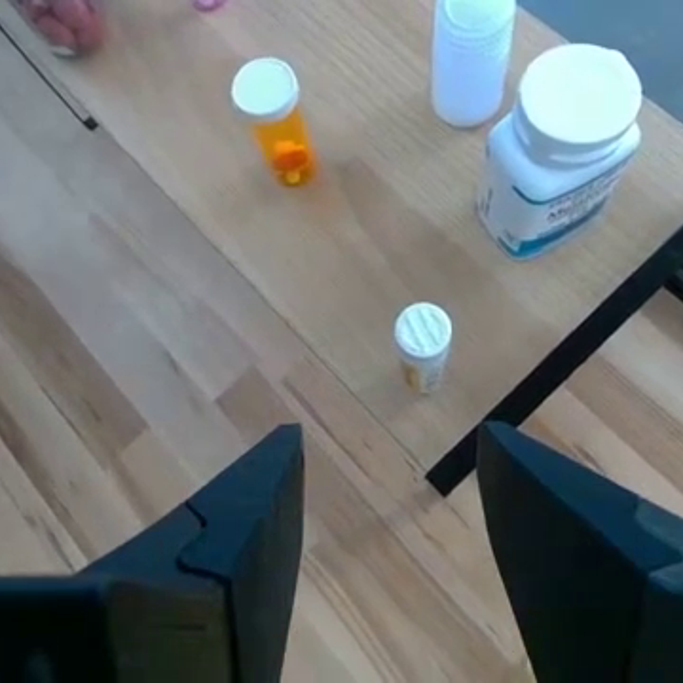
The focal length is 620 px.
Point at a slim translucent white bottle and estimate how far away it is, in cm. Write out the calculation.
Pixel: (463, 31)
Endpoints: (431, 60), (507, 64)
Span in the image = sqrt((507 - 431)^2 + (64 - 60)^2) = 76 px
Real span: about 3.2 cm
Depth = focal length * real span / span in the image = 620 * 3.2 / 76 = 26.1 cm
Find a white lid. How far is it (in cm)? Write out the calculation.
Pixel: (264, 82)
Endpoints: (232, 89), (298, 89)
Span in the image = 298 - 232 = 66 px
Real span: about 2.7 cm
Depth = focal length * real span / span in the image = 620 * 2.7 / 66 = 25.4 cm
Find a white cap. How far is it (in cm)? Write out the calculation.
Pixel: (581, 86)
Endpoints: (518, 98), (640, 98)
Span in the image = 640 - 518 = 122 px
Real span: about 3.9 cm
Depth = focal length * real span / span in the image = 620 * 3.9 / 122 = 19.8 cm
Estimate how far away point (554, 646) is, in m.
0.078
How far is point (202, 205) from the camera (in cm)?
30.3
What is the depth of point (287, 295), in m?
0.286
